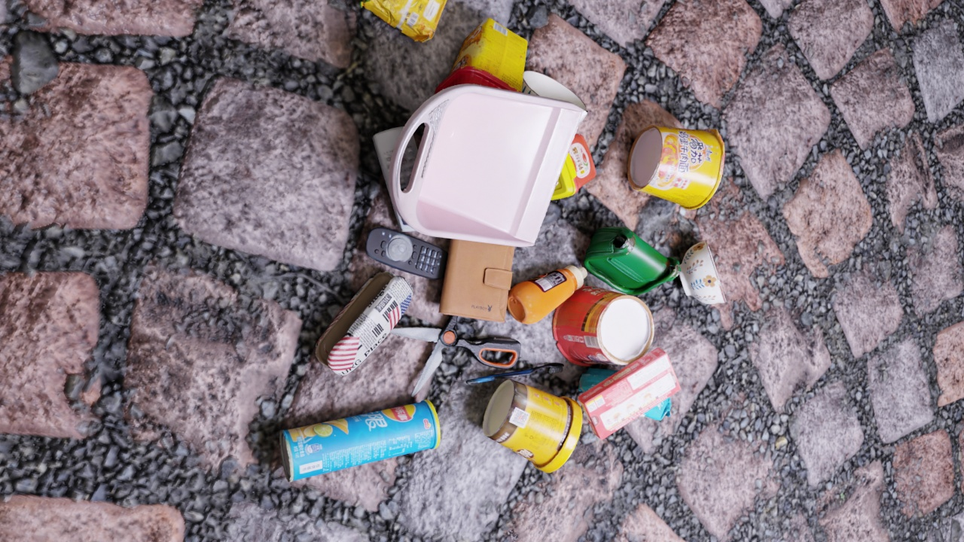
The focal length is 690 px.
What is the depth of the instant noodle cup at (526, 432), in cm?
105.0
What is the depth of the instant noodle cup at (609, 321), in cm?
110.7
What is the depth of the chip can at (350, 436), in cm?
95.7
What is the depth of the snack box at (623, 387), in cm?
106.1
